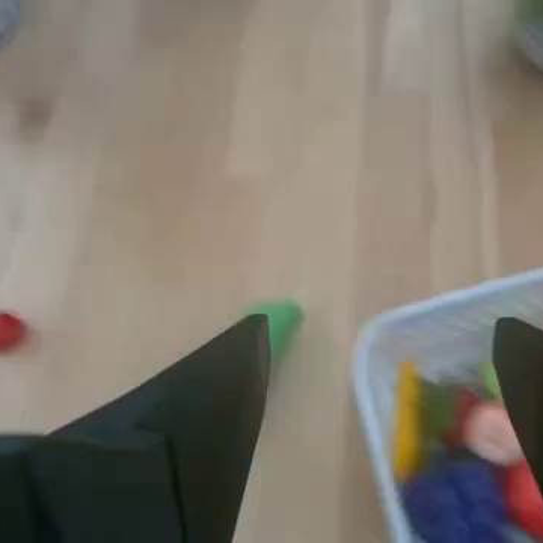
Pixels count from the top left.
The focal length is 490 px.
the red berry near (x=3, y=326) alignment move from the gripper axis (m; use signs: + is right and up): -0.211, -0.083
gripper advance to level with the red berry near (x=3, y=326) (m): 0.169
